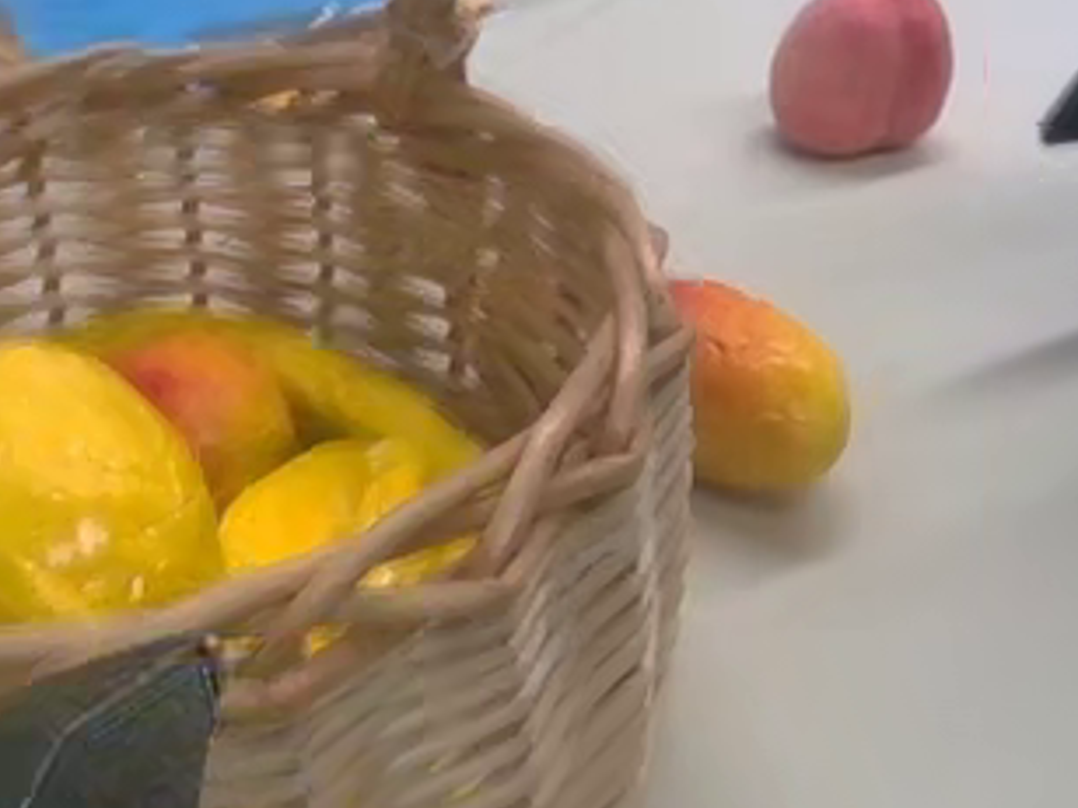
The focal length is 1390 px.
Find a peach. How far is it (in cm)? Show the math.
Pixel: (866, 57)
Edges: (771, 64), (950, 64)
Size in pixels = 950 - 771 = 179 px
Real size ≈ 6.1 cm
Depth = focal length * real size / size in pixels = 1390 * 6.1 / 179 = 47.4 cm
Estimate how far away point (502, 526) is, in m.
0.18
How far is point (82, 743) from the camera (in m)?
0.08
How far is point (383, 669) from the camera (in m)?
0.18
